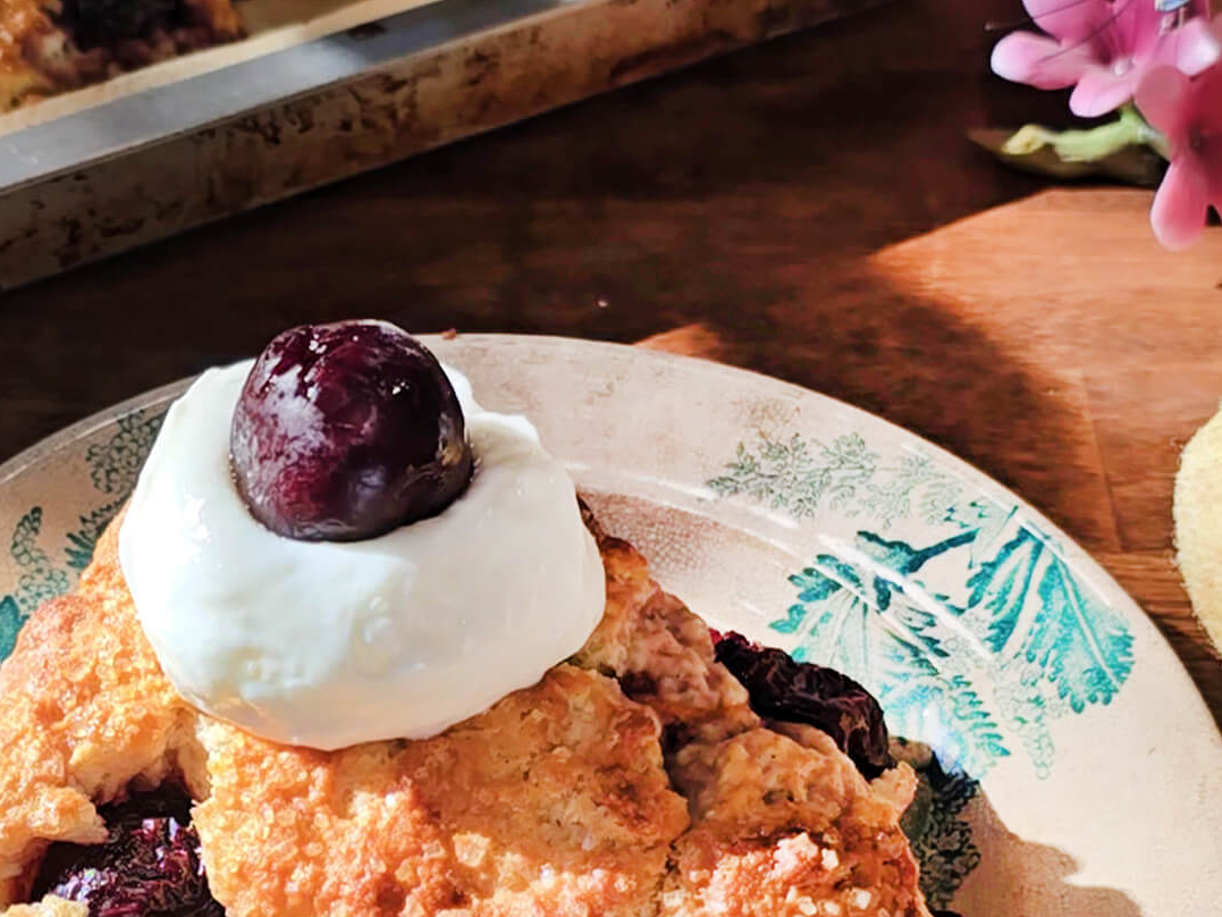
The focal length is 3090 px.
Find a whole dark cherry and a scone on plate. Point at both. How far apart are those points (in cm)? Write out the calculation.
Whole dark cherry: at (346, 435), depth ≈ 34.0 cm
Scone on plate: at (433, 796), depth ≈ 35.4 cm
Gap in the image plane ≈ 4.1 cm
Depth gap = 35.4 - 34.0 = 1.4 cm
Distance = √(gap in the image plane² + depth gap²) = √(4.1² + 1.4²) = 4.3 cm
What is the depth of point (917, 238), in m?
0.508
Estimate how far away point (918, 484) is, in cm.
41.2
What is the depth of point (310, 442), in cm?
34.1
